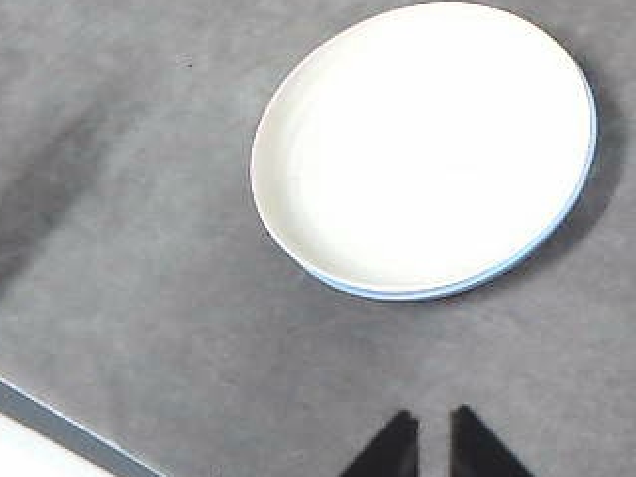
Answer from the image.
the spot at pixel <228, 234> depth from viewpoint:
0.571m
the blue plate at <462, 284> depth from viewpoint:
0.454m
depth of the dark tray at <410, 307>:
dark tray not visible
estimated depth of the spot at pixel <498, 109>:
0.517m
